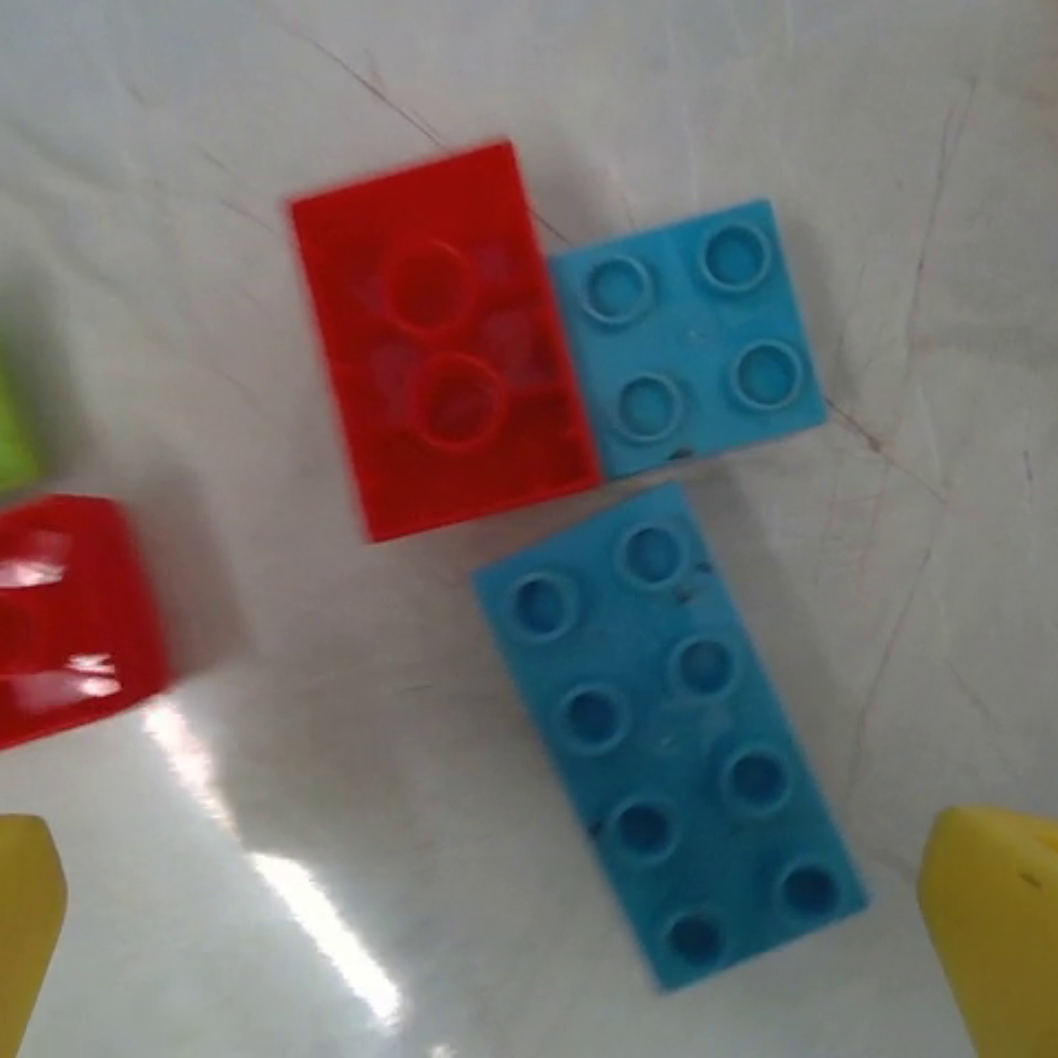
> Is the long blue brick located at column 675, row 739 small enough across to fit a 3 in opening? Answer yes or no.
Yes
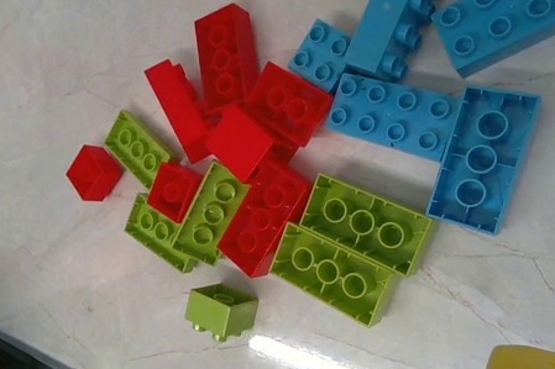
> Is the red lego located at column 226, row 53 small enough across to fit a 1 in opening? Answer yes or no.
No
